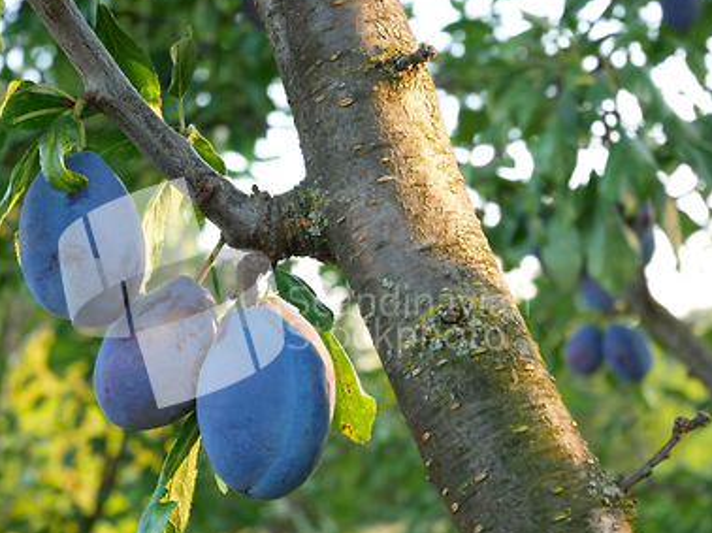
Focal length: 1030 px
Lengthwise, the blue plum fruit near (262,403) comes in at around 52 millimetres.
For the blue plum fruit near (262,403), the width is 35 millimetres.
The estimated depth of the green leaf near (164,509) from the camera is 264 millimetres.
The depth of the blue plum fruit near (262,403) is 274 millimetres.
